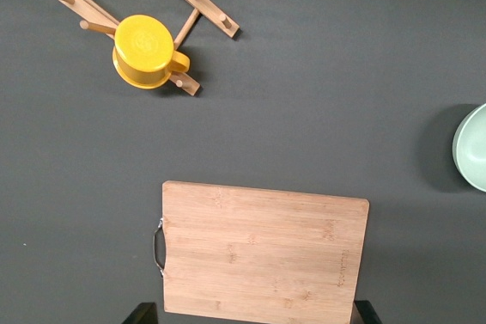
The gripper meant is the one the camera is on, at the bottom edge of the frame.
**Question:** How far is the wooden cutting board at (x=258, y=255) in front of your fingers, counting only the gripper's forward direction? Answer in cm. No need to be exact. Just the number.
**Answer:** 38

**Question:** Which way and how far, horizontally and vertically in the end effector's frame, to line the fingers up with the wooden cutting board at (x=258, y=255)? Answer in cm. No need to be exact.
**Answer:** 2 to the left, then 7 down

